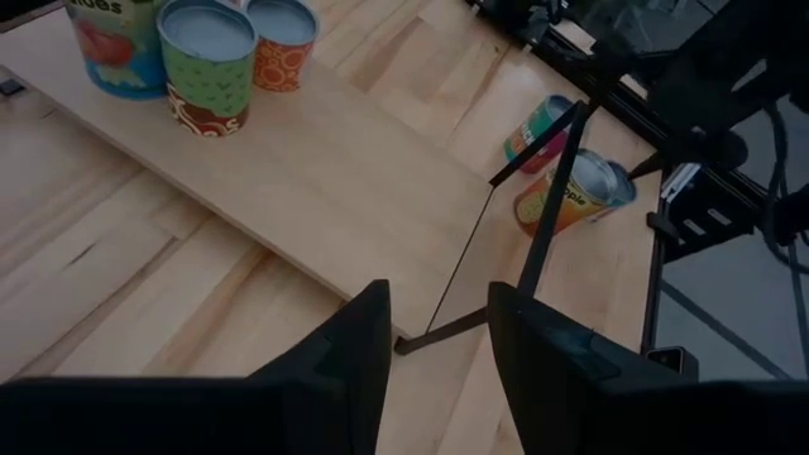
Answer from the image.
1. In 3D, how far are the fingertips from the can at pixel (x=209, y=37)? Tell me briefly.
The separation between the fingertips and the can at pixel (x=209, y=37) measures 11.2 in.
